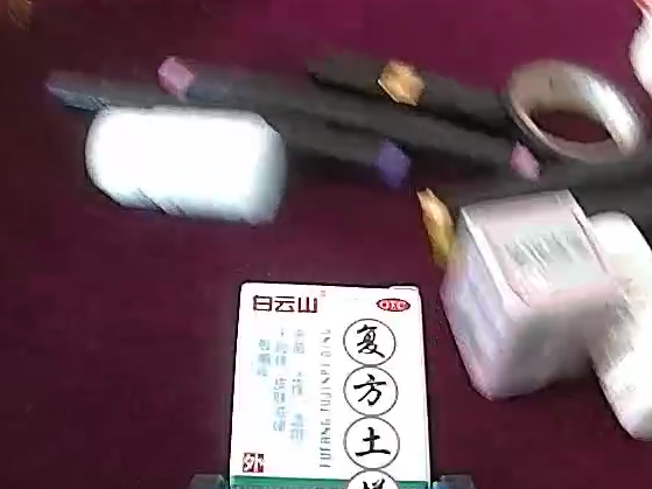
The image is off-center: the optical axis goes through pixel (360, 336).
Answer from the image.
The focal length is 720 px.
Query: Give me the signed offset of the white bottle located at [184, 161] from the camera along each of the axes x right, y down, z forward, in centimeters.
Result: [-4.6, -5.2, 22.9]
